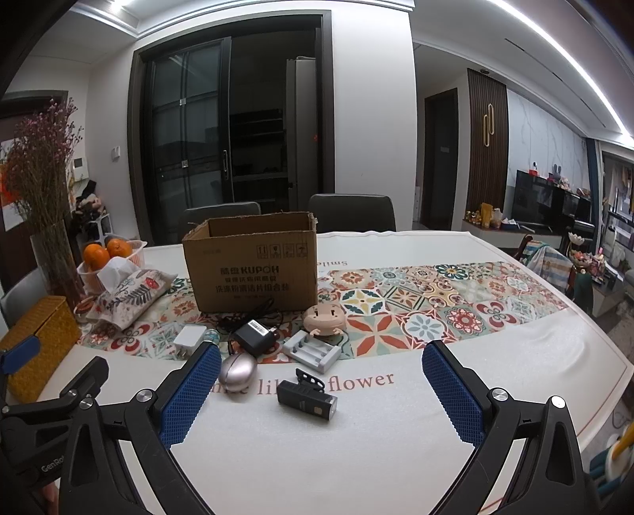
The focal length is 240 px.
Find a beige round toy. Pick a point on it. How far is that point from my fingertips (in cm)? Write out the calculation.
Where the fingertips would meet: pixel (322, 340), depth ≈ 12.9 cm
Beige round toy: pixel (324, 319), depth ≈ 36.5 cm
Forward = object depth − fingertip depth = 36.5 − 12.9 = 23.6 cm
Right of the fingertips ≈ 0.4 cm
Down from the fingertips ≈ 3.3 cm
Distance = √(forward² + right² + down²) = √(23.6² + 0.4² + 3.3²) = 23.8 cm
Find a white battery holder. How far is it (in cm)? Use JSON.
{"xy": [312, 350], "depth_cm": 34.3}
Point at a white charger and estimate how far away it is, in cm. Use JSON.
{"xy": [189, 337], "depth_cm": 33.7}
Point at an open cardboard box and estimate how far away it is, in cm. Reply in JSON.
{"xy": [253, 267], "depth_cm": 38.8}
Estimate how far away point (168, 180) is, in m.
1.51
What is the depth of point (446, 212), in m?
2.98
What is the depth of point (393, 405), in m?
0.26
